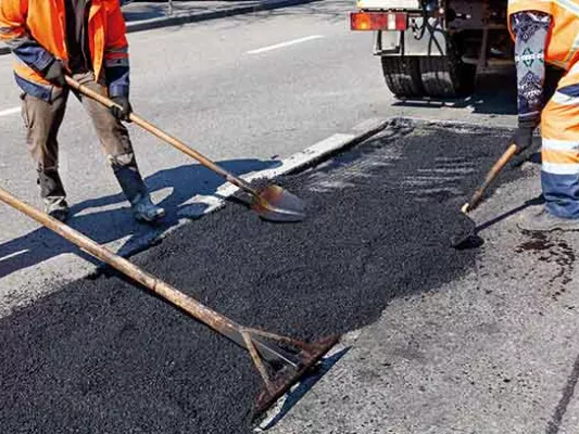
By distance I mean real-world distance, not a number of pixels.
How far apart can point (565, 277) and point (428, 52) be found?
11.0ft

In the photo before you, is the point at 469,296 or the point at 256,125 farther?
the point at 256,125

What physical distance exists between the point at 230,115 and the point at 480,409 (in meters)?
4.92

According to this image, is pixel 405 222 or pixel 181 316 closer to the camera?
pixel 181 316

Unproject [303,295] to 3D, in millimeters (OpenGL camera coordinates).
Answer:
(64, -352, -3502)

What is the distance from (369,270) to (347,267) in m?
0.11

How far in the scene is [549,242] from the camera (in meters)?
4.05

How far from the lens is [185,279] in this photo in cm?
375

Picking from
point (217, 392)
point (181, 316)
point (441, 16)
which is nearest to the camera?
point (217, 392)

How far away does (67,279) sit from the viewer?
392 centimetres

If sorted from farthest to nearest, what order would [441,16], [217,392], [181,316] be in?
[441,16] → [181,316] → [217,392]

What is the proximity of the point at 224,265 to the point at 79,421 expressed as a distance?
4.26ft

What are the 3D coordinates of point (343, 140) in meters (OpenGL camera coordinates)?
(0.41, 0.58, -5.89)

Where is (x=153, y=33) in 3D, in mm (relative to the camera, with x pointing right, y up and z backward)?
(-2223, 3026, -13043)

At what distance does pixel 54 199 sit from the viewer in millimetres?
4715

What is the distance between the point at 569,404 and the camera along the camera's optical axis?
2.68 metres

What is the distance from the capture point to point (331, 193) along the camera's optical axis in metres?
4.77

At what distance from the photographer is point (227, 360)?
9.84 ft

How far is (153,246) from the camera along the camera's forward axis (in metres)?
4.18

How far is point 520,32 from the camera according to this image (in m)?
4.00

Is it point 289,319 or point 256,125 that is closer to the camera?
point 289,319

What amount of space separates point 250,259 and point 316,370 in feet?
3.38

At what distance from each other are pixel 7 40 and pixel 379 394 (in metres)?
2.72
